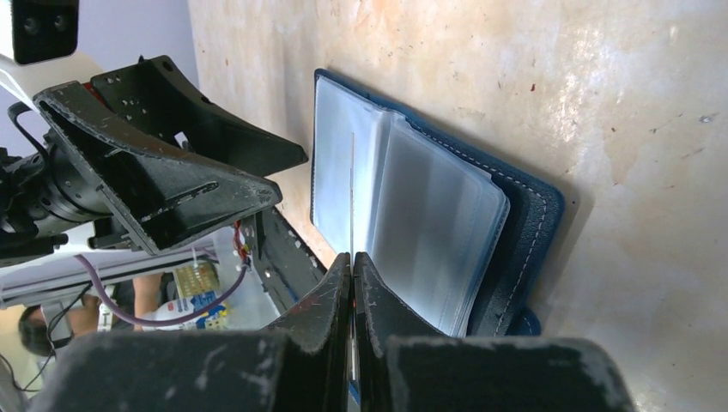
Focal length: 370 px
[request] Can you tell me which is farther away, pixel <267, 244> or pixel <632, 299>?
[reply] pixel <267, 244>
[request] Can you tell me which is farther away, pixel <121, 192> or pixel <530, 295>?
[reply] pixel <121, 192>
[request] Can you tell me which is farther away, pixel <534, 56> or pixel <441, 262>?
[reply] pixel <441, 262>
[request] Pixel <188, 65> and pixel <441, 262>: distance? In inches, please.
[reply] about 26.5 inches
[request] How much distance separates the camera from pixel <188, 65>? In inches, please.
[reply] about 25.6 inches
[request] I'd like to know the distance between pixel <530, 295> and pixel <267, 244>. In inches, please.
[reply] about 12.6 inches
